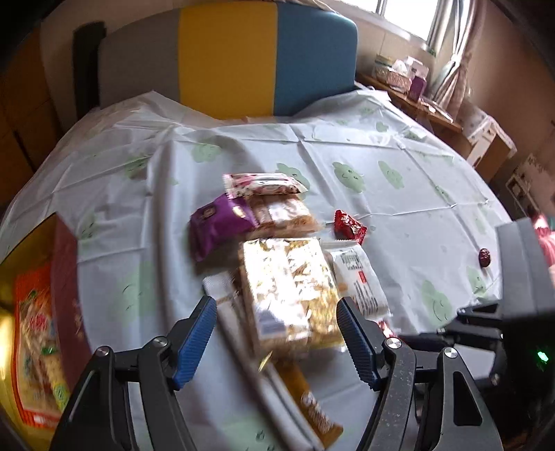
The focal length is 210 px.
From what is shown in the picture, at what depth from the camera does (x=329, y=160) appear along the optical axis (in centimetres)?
30.0

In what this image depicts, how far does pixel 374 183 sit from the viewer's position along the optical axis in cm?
28.6

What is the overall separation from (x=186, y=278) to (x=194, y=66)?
0.798 meters

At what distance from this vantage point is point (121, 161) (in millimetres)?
261

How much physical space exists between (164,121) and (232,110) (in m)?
0.438

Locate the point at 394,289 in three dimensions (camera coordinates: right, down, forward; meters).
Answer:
(0.123, 0.049, 0.193)

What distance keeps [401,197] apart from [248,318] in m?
0.277

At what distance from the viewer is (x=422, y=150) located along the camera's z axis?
0.398m

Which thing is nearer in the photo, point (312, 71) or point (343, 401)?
point (343, 401)

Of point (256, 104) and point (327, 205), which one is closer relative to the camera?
point (327, 205)

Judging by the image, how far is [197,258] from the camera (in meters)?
0.181

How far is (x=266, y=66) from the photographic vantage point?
604mm

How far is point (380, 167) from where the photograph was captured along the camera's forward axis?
31.5cm

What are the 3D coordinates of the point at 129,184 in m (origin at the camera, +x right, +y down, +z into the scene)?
(-0.196, -0.078, 0.231)

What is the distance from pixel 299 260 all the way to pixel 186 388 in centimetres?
13.8

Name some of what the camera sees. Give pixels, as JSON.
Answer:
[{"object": "gold box", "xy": [38, 323]}]

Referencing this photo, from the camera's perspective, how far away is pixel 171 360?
65 millimetres

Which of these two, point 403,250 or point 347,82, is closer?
point 403,250
